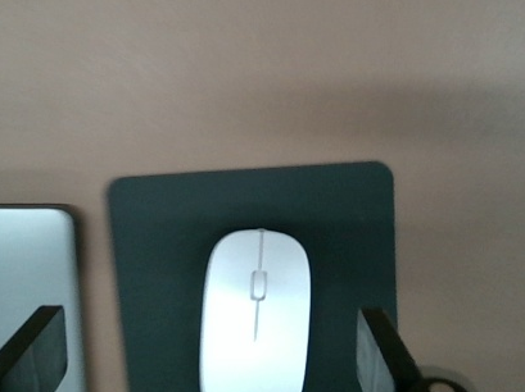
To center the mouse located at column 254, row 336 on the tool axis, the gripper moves 0.017 m to the right and 0.049 m down.
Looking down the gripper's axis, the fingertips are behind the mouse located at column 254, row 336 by 0.100 m.
